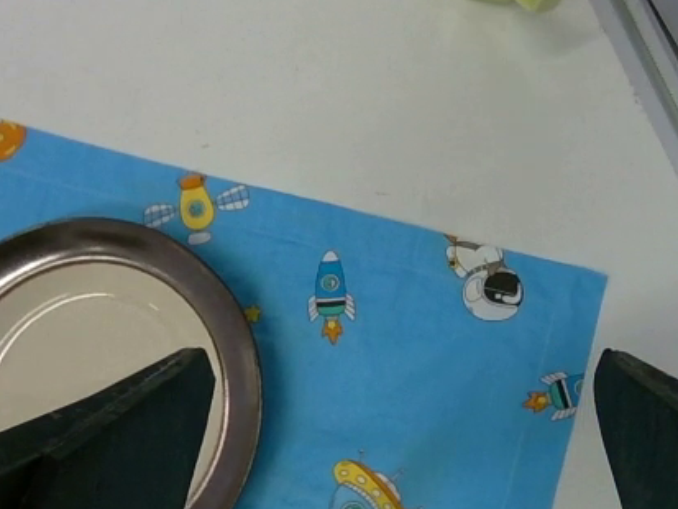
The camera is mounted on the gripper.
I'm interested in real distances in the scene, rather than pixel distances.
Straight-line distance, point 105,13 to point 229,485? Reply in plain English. Measured point to point, point 105,13 and point 229,485 are 326mm apart.
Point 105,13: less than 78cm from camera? yep
